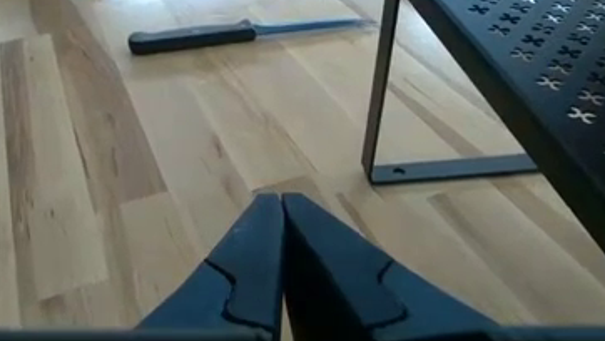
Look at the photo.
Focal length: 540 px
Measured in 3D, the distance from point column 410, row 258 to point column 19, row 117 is 272 millimeters.
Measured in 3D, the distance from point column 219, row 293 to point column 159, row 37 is 397 millimeters.
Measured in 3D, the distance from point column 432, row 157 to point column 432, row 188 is 27 millimeters.
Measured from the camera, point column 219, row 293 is 66 millimeters away.
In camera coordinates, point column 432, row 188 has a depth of 332 millimeters.
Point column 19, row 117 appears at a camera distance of 356 millimeters.
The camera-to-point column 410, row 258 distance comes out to 291 millimeters.
